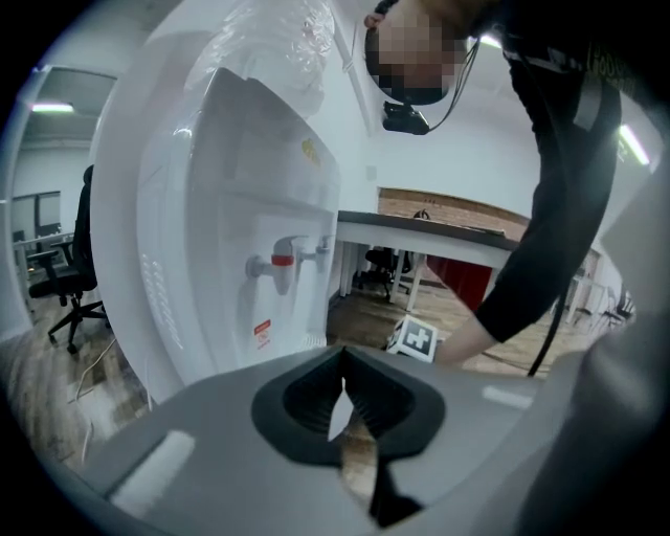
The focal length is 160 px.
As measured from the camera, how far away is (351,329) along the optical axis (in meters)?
1.12

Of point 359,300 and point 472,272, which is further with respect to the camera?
point 359,300

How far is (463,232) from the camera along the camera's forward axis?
26.6 centimetres

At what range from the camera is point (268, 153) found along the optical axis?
11.7 centimetres

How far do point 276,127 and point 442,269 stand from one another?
40.26 inches

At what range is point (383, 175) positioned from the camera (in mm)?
1923

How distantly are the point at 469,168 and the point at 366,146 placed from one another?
4.631 feet

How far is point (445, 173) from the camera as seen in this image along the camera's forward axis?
1657 mm

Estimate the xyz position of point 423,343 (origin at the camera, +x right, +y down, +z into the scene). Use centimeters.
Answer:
(13.1, 11.6, 20.9)

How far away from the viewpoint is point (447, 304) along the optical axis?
5.321ft

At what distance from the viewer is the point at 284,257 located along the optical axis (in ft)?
0.50

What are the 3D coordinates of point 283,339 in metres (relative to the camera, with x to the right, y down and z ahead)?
(-0.095, 0.127, 0.256)

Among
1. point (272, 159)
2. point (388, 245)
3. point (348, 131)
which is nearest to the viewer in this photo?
point (272, 159)

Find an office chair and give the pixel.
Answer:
(68, 273)

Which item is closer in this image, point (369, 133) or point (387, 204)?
point (369, 133)

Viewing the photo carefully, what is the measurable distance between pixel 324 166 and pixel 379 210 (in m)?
2.19

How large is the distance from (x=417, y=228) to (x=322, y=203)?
0.640 feet

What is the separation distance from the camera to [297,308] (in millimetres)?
299
